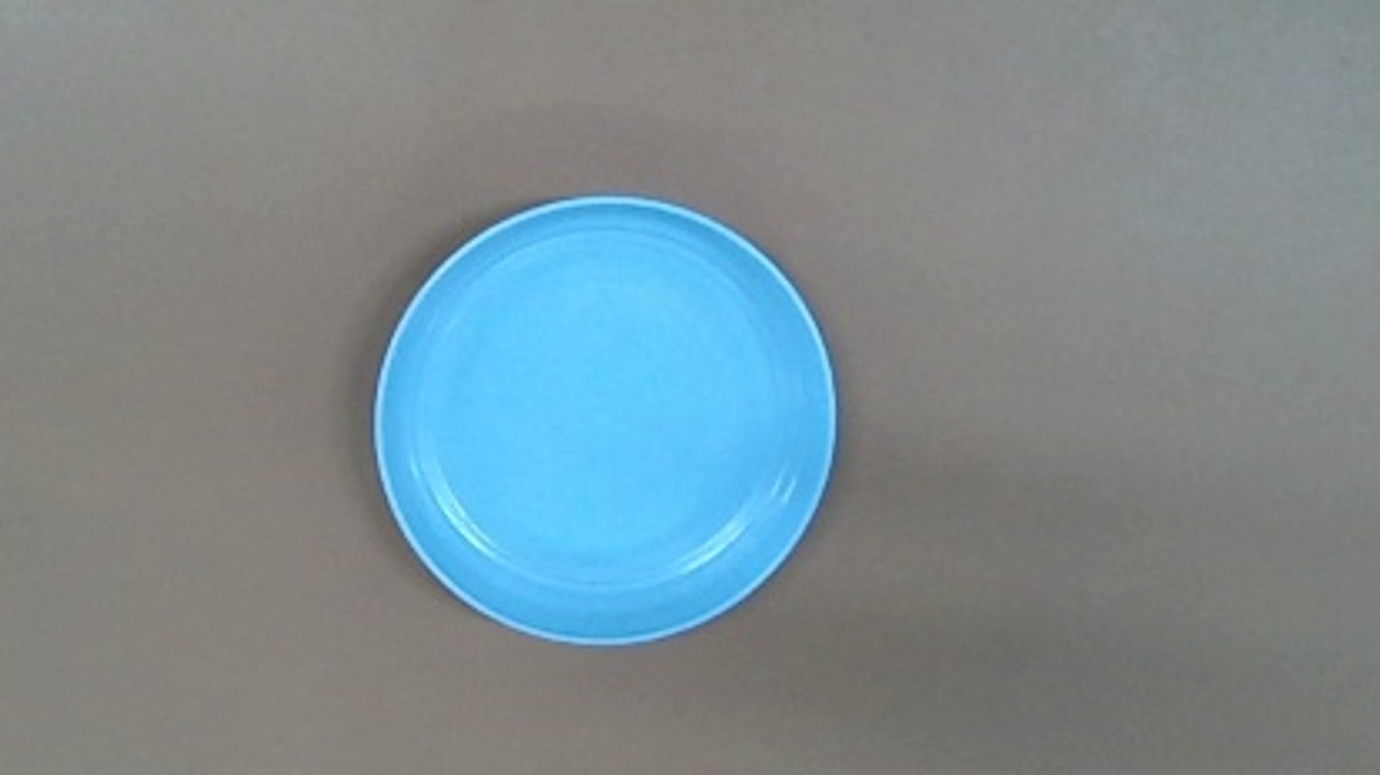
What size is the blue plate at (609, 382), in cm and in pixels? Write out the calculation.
Actual span ≈ 19.6 cm
Edge pixels: (375, 420), (833, 420)
Span in the image = 833 - 375 = 458 px
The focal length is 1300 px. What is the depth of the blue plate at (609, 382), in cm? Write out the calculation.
Distance = focal length × actual span / span in the image = 1300 × 19.6 / 458 = 55.6 cm
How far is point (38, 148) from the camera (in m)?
0.546
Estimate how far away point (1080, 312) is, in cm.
57.3
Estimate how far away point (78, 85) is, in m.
0.541
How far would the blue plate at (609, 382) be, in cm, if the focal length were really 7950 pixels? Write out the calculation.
Distance = focal length × actual span / span in the image = 7950 × 19.6 / 458 = 340.2 cm
